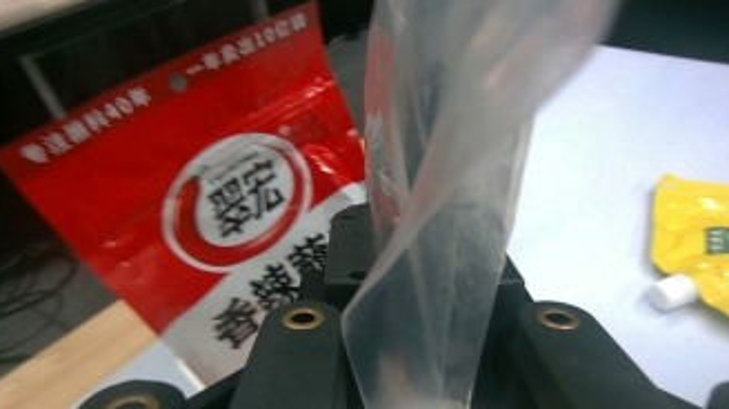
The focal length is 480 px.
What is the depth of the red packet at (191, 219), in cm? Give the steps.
Real size ≈ 15.2 cm
Edges: (98, 270), (356, 131)
Size in pixels = √((356 − 98)² + (270 − 131)²) = 293 px
Depth = focal length × real size / size in pixels = 480 × 15.2 / 293 = 24.9 cm
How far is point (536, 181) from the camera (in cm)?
45.4
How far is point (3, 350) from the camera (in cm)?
126.2
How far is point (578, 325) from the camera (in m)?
0.076
